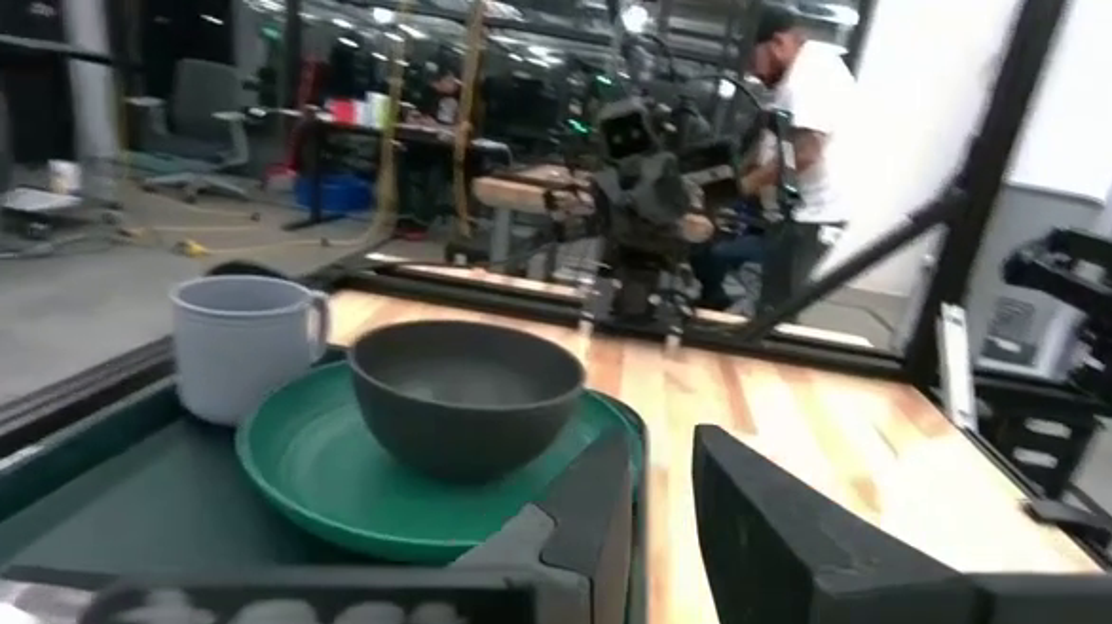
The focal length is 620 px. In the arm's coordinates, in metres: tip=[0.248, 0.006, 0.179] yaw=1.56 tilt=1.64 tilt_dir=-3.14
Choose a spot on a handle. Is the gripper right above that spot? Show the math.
Handle: at (317, 294)
Going straight down, the gripper lands: below the picture
Offset right in the picture ~ -0.220 m
Offset up in the picture ~ 0.342 m
Picture right, in the arm's axes = (cos(yaw), sin(yaw)) = (cos(1.56), sin(1.56)) = (0.011, 1.000)
Picture up, in the arm's axes = (-sin(yaw), cos(yaw)) = (-1.000, 0.011)
Move = offset right * picture right + offset up * picture up = -0.220 * (0.011, 1.000) + 0.342 * (-1.000, 0.011) = (-0.344, -0.216) m
New position = tip + move = (0.248, 0.006) + (-0.344, -0.216) = (-0.096, -0.210) m
Distance to move = sqrt((-0.344)**2 + (-0.216)**2) = 0.406 m
Lined up (within 0.02 m)? 0.406 >= 0.02, so no
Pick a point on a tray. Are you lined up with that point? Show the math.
Tray: at (128, 495)
Going straight down, the gripper lands: below the picture
Offset right in the picture ~ -0.262 m
Offset up in the picture ~ 0.206 m
Picture right, in the arm's axes = (cos(yaw), sin(yaw)) = (cos(1.56), sin(1.56)) = (0.011, 1.000)
Picture up, in the arm's axes = (-sin(yaw), cos(yaw)) = (-1.000, 0.011)
Move = offset right * picture right + offset up * picture up = -0.262 * (0.011, 1.000) + 0.206 * (-1.000, 0.011) = (-0.209, -0.260) m
New position = tip + move = (0.248, 0.006) + (-0.209, -0.260) = (0.039, -0.254) m
Distance to move = sqrt((-0.209)**2 + (-0.260)**2) = 0.334 m
Lined up (within 0.02 m)? 0.334 >= 0.02, so no
